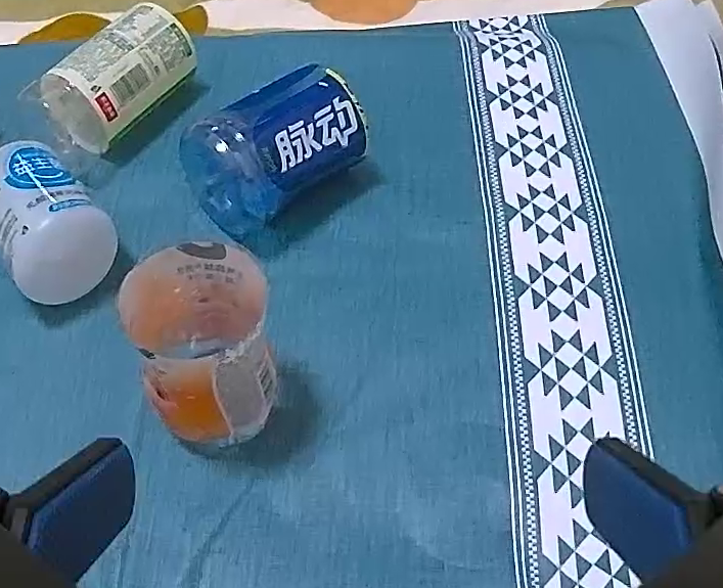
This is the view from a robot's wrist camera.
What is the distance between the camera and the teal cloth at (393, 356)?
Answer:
Roughly 37.2 cm
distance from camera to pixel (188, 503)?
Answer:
Roughly 32.8 cm
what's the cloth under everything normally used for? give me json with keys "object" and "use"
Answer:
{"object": "cloth", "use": "covering and protecting a surface like a table"}
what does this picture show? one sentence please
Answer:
a gripper is over a teal cloth with four plastic containers on it, one of them standing upright and the others lying on their sides.
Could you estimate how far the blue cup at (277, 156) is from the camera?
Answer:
Roughly 37.8 cm
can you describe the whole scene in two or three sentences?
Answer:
a teal cloth with a white geometric-patterned band is spread out, with an orange-tinted clear container standing on it. a blue container, a pale green and white one and a white one with a blue label lie on their sides nearby. two dark gripper fingers poke in from the bottom corners.
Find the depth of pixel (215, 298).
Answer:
Roughly 28.3 cm
